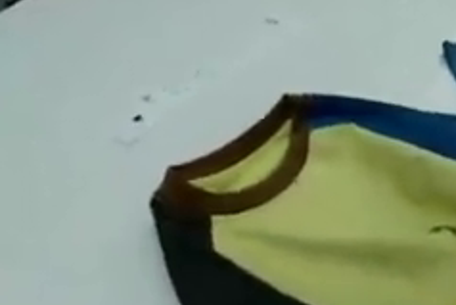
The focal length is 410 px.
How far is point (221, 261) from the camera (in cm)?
26.4
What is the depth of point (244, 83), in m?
0.424
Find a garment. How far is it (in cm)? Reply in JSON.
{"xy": [338, 254], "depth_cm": 26.6}
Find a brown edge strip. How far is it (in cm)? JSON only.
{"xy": [181, 196], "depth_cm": 29.4}
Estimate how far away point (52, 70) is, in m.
0.505
